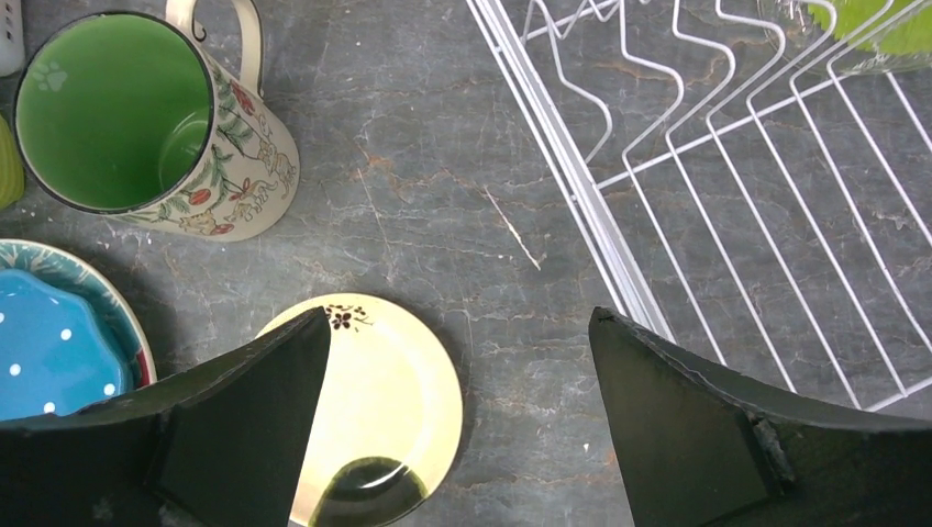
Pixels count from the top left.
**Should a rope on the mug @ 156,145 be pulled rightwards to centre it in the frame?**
yes

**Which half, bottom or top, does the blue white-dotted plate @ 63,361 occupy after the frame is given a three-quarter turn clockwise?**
bottom

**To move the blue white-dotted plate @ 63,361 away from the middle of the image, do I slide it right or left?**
left

